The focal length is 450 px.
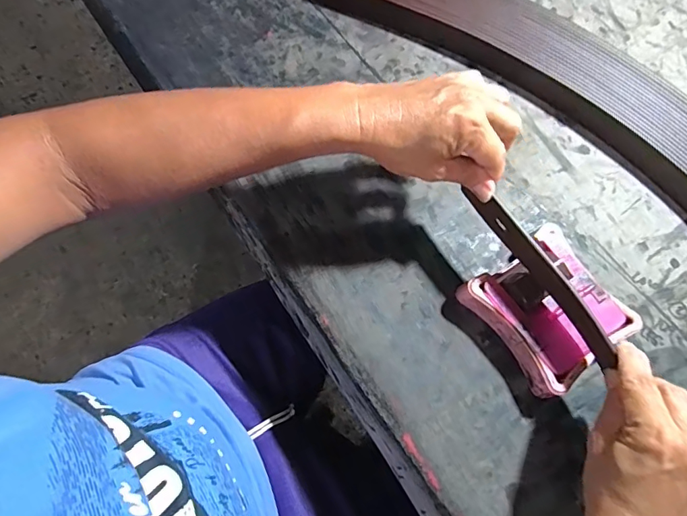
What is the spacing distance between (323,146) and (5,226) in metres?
0.21

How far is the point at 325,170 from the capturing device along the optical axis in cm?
45.8

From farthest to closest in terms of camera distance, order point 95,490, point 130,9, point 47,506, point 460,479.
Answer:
point 130,9, point 460,479, point 95,490, point 47,506

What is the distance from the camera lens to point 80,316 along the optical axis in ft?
3.75

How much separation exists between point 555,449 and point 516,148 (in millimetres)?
288

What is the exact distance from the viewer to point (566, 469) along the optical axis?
382 millimetres

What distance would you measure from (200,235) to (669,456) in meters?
1.11

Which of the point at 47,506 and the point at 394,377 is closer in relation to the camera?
the point at 47,506

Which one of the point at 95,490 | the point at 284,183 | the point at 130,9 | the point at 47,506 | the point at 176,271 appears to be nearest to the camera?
the point at 47,506

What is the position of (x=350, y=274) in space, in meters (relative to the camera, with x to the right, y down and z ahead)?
(0.006, 0.015, 0.429)

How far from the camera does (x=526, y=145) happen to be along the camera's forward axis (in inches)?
18.68

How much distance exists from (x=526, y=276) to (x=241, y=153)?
0.846 feet

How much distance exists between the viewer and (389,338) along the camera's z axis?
1.350 feet

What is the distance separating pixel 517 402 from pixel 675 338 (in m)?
0.16

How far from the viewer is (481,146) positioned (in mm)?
328

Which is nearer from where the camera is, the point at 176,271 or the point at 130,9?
the point at 130,9

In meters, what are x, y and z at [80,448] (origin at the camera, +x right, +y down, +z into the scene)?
(-0.147, 0.106, 0.249)

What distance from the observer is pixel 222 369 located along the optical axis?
1.659ft

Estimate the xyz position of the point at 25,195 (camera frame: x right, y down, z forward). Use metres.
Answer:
(-0.191, -0.038, 0.270)

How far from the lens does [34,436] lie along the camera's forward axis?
228mm

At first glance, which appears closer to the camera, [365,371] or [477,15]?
[365,371]

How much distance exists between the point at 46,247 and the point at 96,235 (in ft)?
0.47

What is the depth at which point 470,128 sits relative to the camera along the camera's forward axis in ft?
1.04
